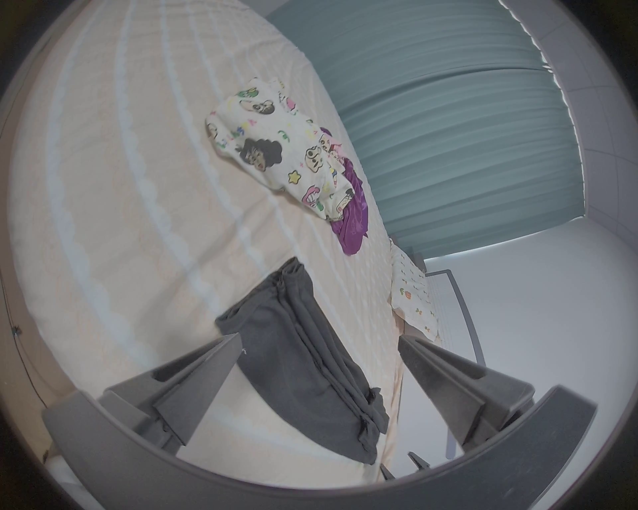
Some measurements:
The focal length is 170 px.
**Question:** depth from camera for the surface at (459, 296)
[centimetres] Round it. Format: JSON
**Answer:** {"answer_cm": 99}

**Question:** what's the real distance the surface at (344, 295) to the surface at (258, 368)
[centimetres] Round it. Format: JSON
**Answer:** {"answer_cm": 26}

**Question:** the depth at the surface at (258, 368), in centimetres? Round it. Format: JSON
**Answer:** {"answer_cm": 15}

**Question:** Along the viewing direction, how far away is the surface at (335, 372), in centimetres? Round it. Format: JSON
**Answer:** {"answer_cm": 25}

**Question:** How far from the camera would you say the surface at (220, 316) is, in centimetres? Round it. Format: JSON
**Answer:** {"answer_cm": 14}

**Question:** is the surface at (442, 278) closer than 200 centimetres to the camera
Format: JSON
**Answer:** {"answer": true}

